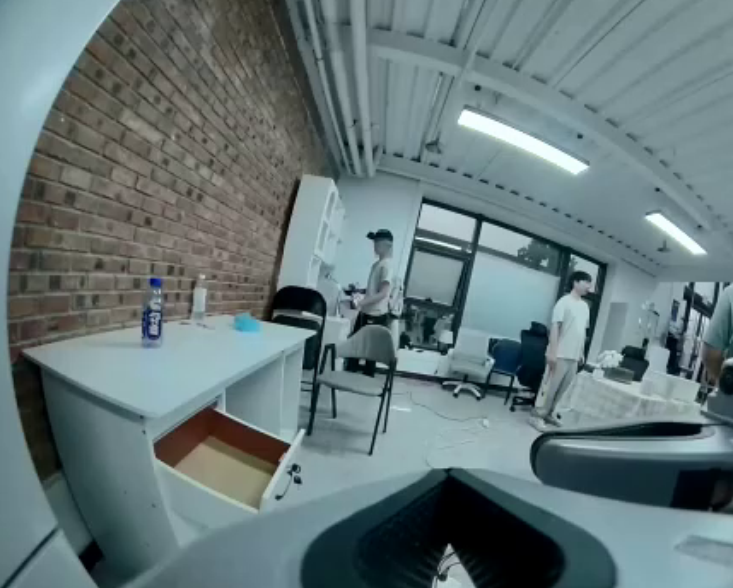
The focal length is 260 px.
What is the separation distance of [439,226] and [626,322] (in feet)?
11.249

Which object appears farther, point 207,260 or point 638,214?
point 638,214

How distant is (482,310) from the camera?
11.816ft

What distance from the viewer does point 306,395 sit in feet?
7.205

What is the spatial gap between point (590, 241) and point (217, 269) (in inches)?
186.12

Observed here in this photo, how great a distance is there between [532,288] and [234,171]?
3.982 meters

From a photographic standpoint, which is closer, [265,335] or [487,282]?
[265,335]

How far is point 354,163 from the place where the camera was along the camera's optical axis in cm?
315.8

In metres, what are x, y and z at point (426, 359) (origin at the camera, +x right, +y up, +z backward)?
(0.742, -0.832, -3.145)

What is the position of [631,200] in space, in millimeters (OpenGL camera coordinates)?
(3049, 1373, -2099)

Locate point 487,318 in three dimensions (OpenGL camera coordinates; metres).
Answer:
(1.809, -0.332, -3.584)

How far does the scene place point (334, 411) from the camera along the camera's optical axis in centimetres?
191.7

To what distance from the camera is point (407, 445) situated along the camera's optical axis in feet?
5.282

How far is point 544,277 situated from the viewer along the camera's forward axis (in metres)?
3.560

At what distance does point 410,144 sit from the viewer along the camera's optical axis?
317.3cm

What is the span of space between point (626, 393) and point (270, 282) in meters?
2.681

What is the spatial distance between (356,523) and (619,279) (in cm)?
518.7

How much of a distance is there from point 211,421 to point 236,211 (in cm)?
125.1

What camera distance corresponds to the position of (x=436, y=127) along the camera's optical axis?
256.7cm

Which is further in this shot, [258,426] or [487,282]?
[487,282]

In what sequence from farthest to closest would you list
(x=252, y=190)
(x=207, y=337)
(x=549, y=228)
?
(x=549, y=228) → (x=252, y=190) → (x=207, y=337)

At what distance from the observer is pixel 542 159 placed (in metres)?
2.382

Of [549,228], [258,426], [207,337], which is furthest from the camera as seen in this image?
[549,228]
